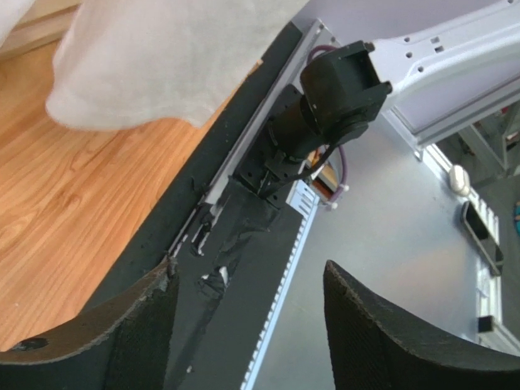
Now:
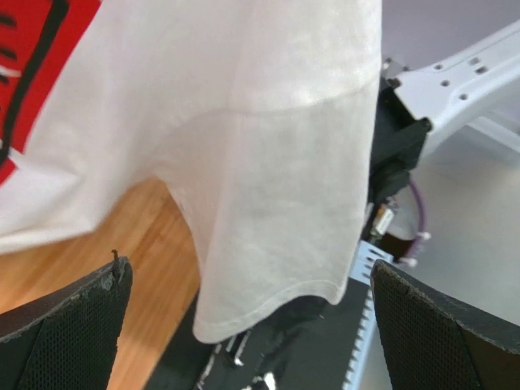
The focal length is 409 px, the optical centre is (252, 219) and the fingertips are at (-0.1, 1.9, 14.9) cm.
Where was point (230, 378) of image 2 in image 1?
[193, 264]
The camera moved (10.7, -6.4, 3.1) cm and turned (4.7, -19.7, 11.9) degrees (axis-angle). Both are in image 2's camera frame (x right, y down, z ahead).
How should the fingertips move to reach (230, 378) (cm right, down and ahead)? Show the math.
Same point in image 1: (193, 264)
Lens distortion: small
With the camera's turn undone = (193, 264) rotated by (-4.7, 19.7, -11.9) degrees = (349, 296)
Shift in x = 349 − 230 = 119 px
Pixels from centre = 349 − 252 = 97 px
Depth = (focal length × move right − pixels from centre × move ahead) / shift = (409 × 10.7 − 97 × 3.1) / 119 = (4376.3 − 300.7) / 119 = 4075.6 / 119 = 34.2 cm
Right of the camera = (x − centre x) × depth / focal length = (230 − 252) × 34.2 / 409 = -1.8 cm
Down from the camera = (y − centre y) × depth / focal length = (378 − 219) × 34.2 / 409 = 13.3 cm
From the fingertips = (right, down, depth) − fingertips = (-1.8, 13.3, 34.2) − (-0.1, 1.9, 14.9) = (-1.7, 11.4, 19.3) cm
Between the fingers? no
